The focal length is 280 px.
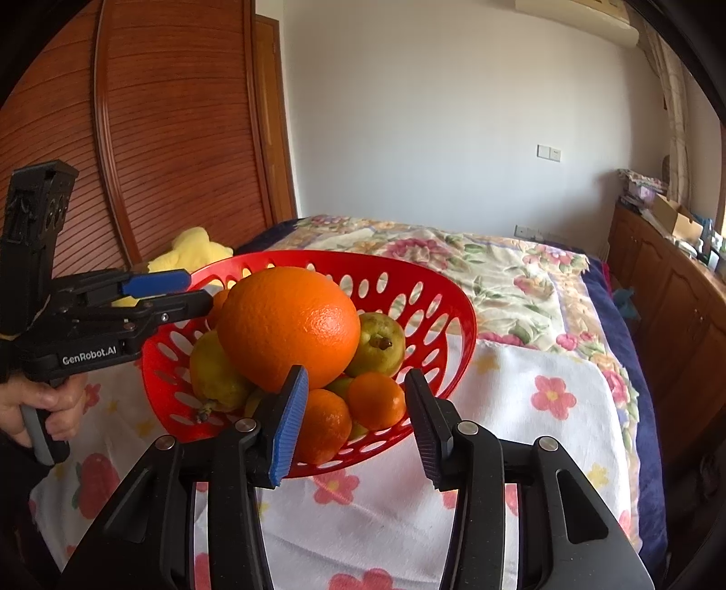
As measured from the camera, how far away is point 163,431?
0.653 ft

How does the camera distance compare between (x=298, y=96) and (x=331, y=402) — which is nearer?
(x=331, y=402)

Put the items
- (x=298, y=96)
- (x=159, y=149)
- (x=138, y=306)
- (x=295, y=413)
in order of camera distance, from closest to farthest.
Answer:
(x=295, y=413) → (x=138, y=306) → (x=159, y=149) → (x=298, y=96)

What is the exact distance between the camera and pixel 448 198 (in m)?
1.781

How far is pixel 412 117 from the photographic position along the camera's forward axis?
1.549 m

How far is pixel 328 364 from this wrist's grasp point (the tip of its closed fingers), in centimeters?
2.4

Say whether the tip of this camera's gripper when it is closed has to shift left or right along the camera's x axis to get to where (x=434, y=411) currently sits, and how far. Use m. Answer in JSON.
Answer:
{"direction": "right", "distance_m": 0.025}

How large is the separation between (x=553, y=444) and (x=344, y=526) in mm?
153

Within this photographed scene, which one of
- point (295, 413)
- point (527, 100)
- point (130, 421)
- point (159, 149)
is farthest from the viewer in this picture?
point (527, 100)

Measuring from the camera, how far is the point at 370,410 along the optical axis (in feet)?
0.491

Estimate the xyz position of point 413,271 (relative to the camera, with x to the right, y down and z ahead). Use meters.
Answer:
(0.050, -0.025, 0.241)

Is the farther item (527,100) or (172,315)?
(527,100)

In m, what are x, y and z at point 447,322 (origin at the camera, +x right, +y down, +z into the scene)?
(0.066, 0.016, 0.194)

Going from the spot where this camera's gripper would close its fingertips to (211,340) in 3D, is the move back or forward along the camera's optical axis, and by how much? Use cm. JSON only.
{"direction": "forward", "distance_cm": 4.8}

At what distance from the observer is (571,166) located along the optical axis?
125.6cm

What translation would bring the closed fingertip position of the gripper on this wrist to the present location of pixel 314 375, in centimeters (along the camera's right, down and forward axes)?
(-2.3, 0.4, 1.7)

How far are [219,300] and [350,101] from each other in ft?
6.579

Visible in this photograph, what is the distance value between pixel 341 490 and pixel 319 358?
0.110 metres

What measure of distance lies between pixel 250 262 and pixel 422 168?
179.3 cm

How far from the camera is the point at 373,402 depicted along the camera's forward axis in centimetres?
15.1

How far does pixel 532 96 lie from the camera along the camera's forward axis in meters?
1.124

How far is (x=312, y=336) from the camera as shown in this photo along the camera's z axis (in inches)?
5.50

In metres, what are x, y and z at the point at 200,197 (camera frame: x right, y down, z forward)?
(-0.567, -0.375, 0.865)

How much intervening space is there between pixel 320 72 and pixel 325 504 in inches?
90.42

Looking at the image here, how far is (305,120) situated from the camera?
71.81 inches

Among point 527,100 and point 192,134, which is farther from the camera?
point 527,100

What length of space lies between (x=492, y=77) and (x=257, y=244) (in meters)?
1.708
